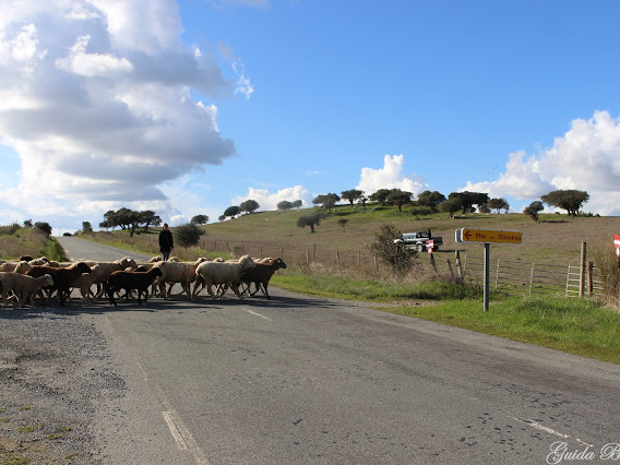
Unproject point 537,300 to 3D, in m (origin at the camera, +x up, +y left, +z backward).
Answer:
(-2.02, -6.73, -15.84)

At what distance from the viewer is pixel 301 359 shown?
9.11m

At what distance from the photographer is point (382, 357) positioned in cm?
958

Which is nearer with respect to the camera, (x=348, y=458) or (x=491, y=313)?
(x=348, y=458)

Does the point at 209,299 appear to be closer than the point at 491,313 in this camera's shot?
No

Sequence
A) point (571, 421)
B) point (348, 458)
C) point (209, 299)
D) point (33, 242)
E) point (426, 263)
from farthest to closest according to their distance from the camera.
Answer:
point (33, 242), point (426, 263), point (209, 299), point (571, 421), point (348, 458)

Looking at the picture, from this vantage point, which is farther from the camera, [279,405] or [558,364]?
[558,364]

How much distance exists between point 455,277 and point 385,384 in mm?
15092

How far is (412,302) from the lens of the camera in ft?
65.7

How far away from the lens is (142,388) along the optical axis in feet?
23.5

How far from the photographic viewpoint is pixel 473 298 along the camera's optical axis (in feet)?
68.2

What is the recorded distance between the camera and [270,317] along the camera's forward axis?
14.1 m

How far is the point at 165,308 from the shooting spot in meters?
15.6

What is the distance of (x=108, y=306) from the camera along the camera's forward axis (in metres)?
15.9

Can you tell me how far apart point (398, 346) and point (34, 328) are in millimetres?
7645

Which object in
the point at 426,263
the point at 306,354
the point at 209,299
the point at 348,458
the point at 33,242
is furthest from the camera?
the point at 33,242

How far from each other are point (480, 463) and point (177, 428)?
3.09m

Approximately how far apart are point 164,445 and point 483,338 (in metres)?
8.91

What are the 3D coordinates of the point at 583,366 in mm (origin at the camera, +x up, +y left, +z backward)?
(-2391, -4882, -9566)

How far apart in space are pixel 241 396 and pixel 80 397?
2.02 m

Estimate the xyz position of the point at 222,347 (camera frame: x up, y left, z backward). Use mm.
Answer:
(-2151, 1639, -9920)

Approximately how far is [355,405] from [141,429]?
2557 mm

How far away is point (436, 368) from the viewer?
8.83 metres
